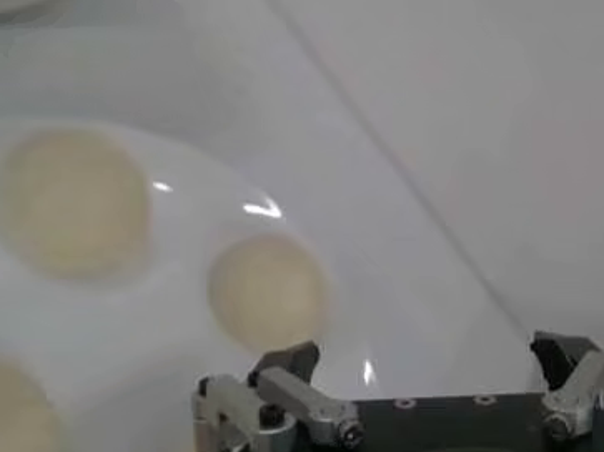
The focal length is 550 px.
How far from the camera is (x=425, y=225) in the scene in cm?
62.5

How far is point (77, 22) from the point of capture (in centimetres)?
44.8

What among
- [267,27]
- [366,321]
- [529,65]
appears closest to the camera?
[366,321]

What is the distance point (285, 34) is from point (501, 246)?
0.35m

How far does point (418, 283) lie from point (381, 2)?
0.30 meters

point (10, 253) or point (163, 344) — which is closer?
point (10, 253)

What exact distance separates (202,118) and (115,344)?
21.9cm

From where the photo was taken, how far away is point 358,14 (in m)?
0.61

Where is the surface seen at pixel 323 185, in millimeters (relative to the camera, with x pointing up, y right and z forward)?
(40, 23, 536)

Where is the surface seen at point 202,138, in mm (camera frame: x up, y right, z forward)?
(71, -78, 463)

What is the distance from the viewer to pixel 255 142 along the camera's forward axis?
505 mm

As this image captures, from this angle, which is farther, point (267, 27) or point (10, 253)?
point (267, 27)

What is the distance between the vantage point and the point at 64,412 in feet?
0.95

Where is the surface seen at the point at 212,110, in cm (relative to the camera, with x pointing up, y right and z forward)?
(10.0, -7.5, 49.1)

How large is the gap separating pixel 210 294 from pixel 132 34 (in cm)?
24.1

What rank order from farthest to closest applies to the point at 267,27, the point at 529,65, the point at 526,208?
the point at 267,27, the point at 526,208, the point at 529,65

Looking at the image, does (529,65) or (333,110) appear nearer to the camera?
(529,65)

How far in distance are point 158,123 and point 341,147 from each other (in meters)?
0.22

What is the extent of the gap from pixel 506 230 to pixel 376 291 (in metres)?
0.20

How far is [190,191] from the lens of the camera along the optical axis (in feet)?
1.34

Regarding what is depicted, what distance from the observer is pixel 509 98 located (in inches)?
21.42

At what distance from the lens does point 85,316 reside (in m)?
0.32

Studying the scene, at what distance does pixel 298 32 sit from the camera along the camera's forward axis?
0.66 meters
